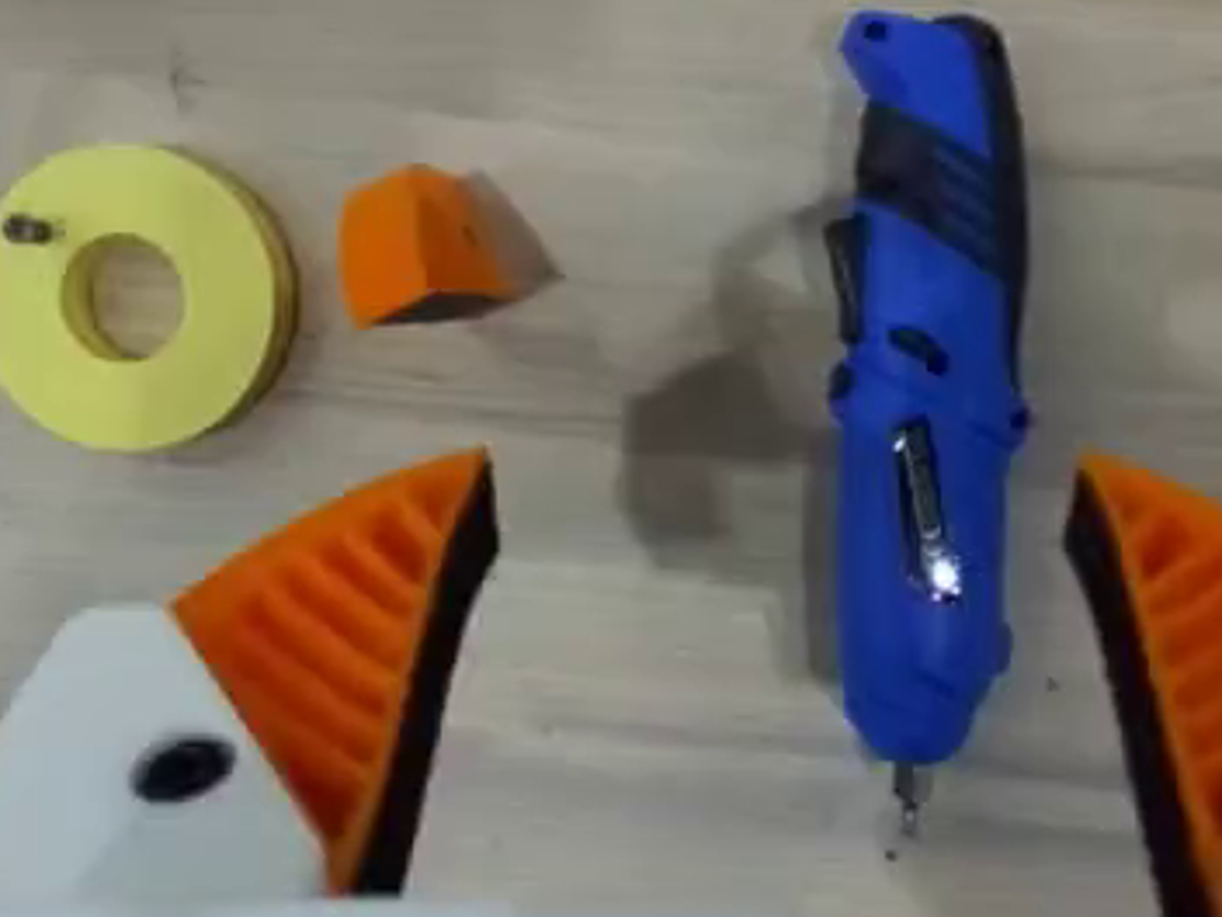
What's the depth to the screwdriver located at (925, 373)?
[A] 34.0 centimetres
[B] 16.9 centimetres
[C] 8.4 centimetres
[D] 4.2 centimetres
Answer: [A]
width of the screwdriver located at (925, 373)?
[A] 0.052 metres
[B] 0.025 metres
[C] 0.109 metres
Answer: [A]
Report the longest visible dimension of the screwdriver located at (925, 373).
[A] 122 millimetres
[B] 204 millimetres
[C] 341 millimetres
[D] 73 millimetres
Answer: [B]
